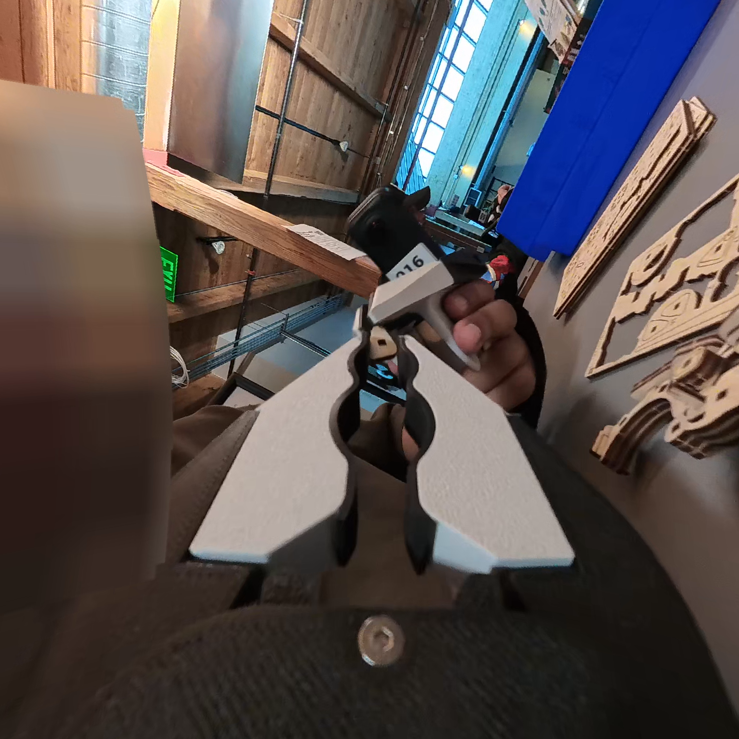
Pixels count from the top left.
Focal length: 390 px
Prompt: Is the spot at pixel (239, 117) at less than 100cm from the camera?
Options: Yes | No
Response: No

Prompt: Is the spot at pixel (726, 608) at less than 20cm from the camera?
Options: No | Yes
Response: Yes

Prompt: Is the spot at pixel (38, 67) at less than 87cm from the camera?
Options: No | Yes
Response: No

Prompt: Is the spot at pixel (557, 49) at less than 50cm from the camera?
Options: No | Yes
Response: No

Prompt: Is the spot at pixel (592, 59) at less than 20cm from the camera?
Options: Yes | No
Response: No

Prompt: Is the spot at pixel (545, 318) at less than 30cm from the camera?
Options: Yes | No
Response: No

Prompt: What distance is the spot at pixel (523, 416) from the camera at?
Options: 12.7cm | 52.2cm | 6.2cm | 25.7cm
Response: 25.7cm

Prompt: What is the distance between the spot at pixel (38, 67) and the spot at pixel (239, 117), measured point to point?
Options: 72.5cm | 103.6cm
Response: 103.6cm

